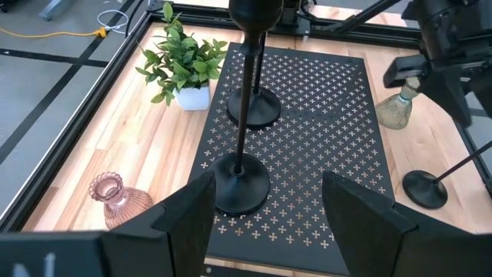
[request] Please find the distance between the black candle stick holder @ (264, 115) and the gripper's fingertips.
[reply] 7.8 in
